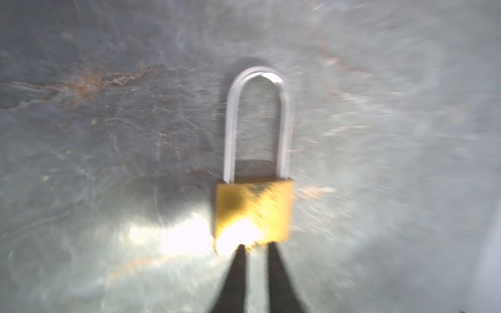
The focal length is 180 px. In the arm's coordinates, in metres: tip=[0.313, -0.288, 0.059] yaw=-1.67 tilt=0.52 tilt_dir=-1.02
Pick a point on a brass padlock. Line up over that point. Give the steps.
Brass padlock: pixel (253, 211)
Going straight down, the gripper lands at: (235, 228)
Error right in the picture ≈ 0.012 m
Error up in the picture ≈ 0.009 m
Picture right, in the arm's axes = (cos(yaw), sin(yaw)) = (cos(-1.67), sin(-1.67)) = (-0.099, -0.995)
Picture up, in the arm's axes = (-sin(yaw), cos(yaw)) = (0.995, -0.099)
Move = error right × picture right + error up × picture up = 0.012 × (-0.099, -0.995) + 0.009 × (0.995, -0.099) = (0.008, -0.013) m
New position = tip + move = (0.313, -0.288) + (0.008, -0.013) = (0.321, -0.301) m
Length of the move = √(0.008² + (-0.013)²) = 0.015 m
Lined up already (within 0.02 m)? 0.015 < 0.02, so yes
